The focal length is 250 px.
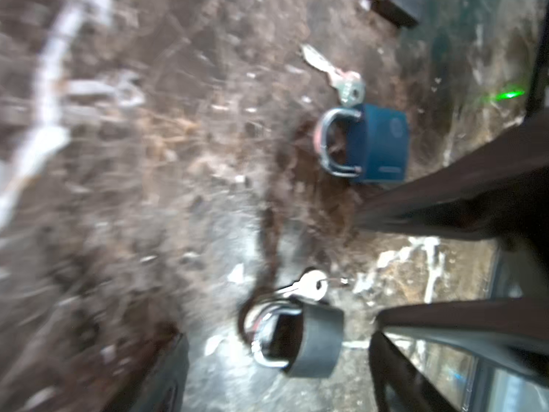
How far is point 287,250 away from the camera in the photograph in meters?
0.120

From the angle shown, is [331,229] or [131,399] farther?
[331,229]

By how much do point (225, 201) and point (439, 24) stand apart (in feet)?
0.626

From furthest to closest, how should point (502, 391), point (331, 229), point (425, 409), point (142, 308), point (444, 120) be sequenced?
point (502, 391) → point (444, 120) → point (331, 229) → point (142, 308) → point (425, 409)

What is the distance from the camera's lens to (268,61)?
10.8 centimetres

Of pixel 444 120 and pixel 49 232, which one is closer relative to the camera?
pixel 49 232

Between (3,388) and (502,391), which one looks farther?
(502,391)

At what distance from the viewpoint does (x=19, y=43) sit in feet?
0.230

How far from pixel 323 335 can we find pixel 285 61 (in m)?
0.121

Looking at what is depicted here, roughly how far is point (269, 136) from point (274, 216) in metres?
0.034

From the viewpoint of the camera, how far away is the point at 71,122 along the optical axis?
0.077 meters

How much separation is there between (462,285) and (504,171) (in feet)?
0.548

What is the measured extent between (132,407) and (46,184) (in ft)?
0.210

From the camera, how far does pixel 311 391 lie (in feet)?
0.440

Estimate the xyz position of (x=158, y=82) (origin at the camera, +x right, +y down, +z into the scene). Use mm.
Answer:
(-41, -41, 88)

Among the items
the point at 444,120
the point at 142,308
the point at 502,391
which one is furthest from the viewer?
the point at 502,391

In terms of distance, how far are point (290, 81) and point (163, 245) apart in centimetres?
8.6

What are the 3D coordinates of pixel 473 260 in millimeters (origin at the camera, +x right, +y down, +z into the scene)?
(176, 45, 219)

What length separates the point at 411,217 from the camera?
0.112 meters

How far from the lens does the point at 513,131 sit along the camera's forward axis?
8.9 cm

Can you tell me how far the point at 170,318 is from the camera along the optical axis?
9.5cm

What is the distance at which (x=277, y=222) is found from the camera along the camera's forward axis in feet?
0.381

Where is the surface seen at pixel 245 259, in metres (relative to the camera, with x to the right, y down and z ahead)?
(-0.013, 0.022, 0.109)
